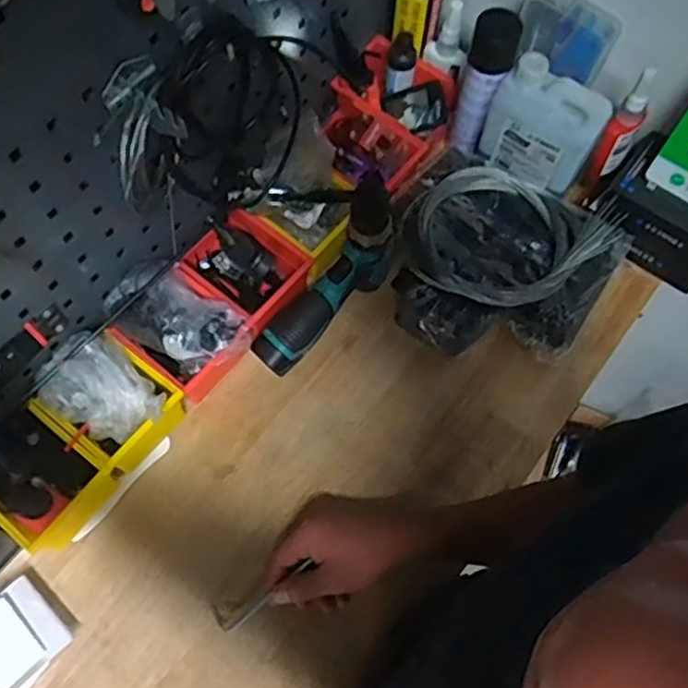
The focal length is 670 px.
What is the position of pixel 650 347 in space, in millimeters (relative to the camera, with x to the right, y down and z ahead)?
(450, 6, 992)

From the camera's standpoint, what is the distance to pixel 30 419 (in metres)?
0.677

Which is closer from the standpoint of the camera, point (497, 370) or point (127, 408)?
point (127, 408)

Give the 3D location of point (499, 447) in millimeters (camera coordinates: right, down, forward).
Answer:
(170, 113, 733)

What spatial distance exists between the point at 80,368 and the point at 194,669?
31.5 centimetres

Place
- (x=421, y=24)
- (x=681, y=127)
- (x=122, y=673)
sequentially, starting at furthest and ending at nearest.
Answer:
(x=421, y=24) > (x=681, y=127) > (x=122, y=673)

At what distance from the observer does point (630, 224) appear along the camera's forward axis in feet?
2.488

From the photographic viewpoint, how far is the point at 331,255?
2.459ft

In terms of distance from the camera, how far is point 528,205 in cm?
78.2

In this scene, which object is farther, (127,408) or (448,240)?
(448,240)

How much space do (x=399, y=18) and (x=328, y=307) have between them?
0.369 meters

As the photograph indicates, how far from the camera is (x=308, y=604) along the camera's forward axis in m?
0.635

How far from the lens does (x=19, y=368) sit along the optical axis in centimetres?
65.6

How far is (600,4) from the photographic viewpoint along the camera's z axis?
0.708 metres

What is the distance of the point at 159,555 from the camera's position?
67.7cm

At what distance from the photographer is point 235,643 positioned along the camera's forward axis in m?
0.647

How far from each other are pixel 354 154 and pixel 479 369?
295 millimetres

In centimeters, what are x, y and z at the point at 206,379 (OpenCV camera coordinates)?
(-14.5, 3.7, 70.3)

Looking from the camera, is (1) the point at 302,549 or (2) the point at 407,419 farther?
(2) the point at 407,419

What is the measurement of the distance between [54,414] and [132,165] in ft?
0.882

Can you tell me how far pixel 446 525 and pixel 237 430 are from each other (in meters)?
0.254

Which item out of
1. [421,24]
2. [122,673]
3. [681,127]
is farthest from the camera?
[421,24]

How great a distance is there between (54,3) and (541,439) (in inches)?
23.24
